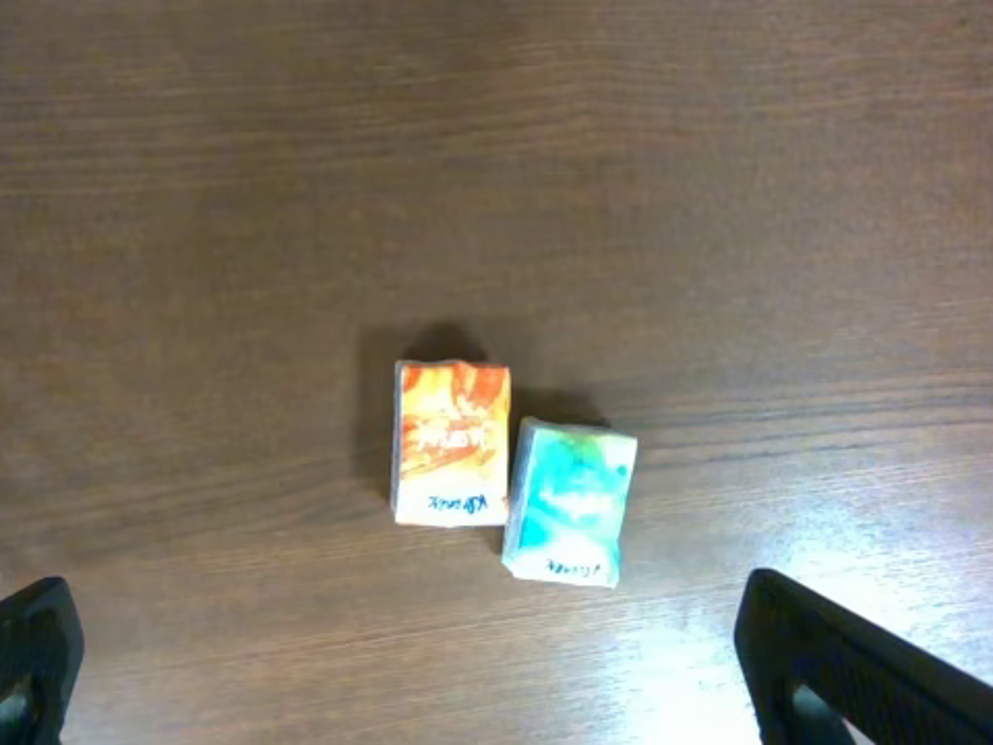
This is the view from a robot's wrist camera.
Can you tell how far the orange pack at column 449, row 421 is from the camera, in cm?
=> 30.7 cm.
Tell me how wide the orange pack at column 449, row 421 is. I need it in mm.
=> 51 mm.
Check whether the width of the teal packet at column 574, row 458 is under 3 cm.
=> No.
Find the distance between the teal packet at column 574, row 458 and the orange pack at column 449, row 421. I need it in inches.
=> 2.4 in.
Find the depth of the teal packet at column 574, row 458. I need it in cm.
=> 31.3 cm.
